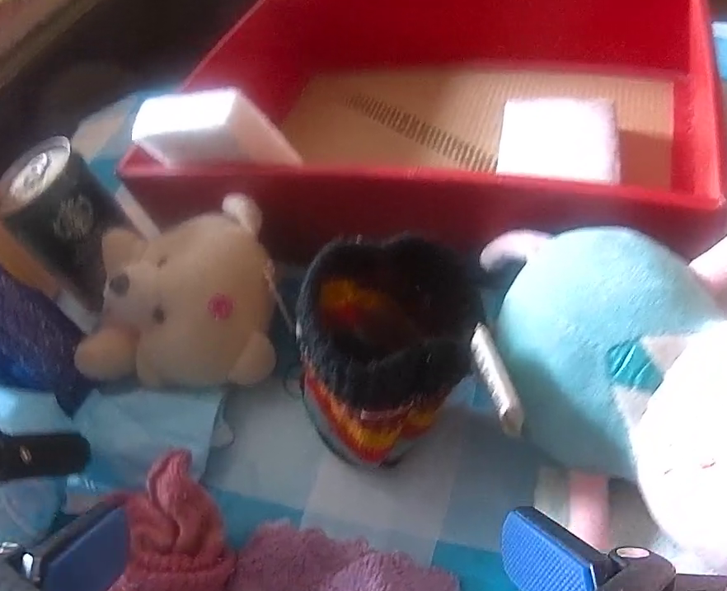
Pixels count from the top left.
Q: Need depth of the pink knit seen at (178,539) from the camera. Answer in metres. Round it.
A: The depth is 0.20 m.
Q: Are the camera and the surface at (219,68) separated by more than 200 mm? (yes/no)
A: yes
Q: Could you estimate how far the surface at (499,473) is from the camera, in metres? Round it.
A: Looks like 0.22 m.
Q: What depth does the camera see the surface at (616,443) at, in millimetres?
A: Looks like 159 mm.
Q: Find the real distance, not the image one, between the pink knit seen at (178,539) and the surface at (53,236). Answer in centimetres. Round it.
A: Approximately 17 cm.
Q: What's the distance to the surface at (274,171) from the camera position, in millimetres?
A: The surface at (274,171) sits about 254 mm away.
